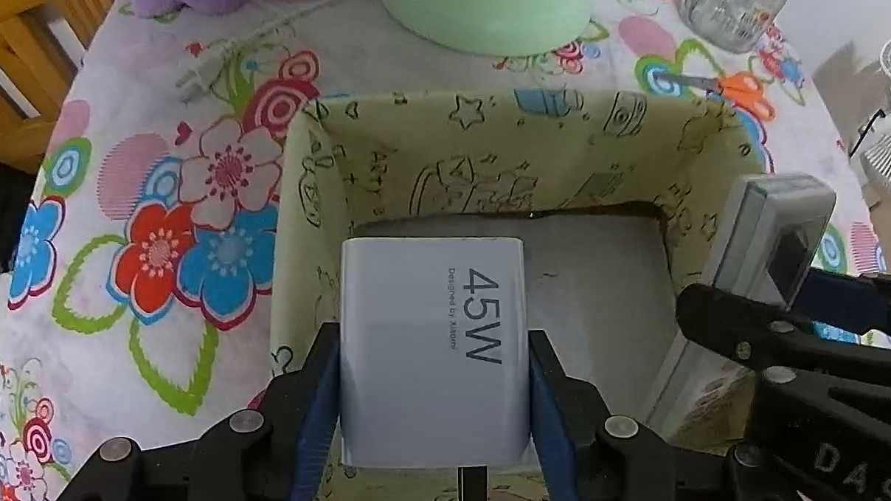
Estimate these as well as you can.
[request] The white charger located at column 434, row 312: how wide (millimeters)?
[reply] 43 millimeters
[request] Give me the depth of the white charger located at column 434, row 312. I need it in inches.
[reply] 4.1 inches
